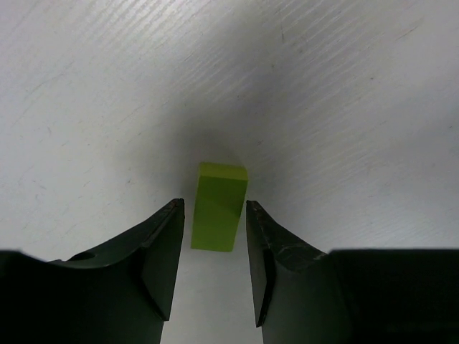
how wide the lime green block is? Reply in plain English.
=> The width of the lime green block is 0.9 in.
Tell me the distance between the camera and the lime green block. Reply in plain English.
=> From the viewpoint of this photo, the lime green block is 5.4 in away.
